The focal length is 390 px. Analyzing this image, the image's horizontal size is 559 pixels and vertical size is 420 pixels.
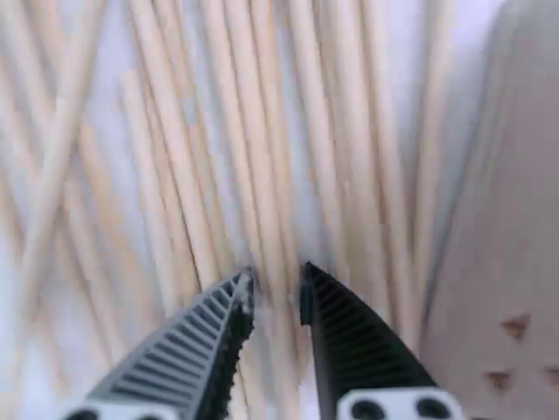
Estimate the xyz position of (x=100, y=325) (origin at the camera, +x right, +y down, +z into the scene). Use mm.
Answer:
(-69, 44, 153)

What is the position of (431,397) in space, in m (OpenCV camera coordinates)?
(0.032, 0.039, 0.083)

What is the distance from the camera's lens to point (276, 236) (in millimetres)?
140

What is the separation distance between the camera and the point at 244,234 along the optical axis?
145 mm

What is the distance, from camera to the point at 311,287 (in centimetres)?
13.0

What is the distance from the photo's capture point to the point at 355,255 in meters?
0.147

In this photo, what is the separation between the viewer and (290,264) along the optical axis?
0.484 feet

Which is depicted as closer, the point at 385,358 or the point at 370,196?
the point at 385,358

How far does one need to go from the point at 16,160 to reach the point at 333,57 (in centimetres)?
10.9

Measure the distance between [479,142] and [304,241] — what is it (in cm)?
6.8

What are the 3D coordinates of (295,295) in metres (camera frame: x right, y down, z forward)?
(0.006, 0.032, 0.152)

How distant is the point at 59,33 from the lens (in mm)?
120

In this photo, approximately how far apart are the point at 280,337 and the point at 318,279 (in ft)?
0.109

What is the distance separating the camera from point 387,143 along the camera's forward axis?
0.420ft

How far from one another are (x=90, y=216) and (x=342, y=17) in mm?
108

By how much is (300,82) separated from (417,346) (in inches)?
4.45

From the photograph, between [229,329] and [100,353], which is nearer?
[229,329]

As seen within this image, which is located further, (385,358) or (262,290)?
(262,290)

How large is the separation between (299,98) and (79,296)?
0.110 metres

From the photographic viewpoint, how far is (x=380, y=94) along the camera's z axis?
0.398 ft

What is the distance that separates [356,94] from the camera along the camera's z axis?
0.122 m
